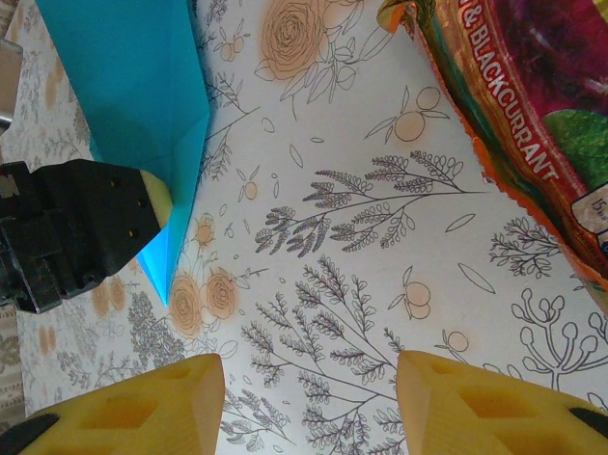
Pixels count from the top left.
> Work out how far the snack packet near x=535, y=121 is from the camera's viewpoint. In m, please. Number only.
0.086
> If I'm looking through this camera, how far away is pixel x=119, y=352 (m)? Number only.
0.319
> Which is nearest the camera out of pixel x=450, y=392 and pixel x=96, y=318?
pixel x=450, y=392
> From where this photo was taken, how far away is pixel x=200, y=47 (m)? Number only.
0.218
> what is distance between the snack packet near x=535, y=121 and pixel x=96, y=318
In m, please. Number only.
0.380
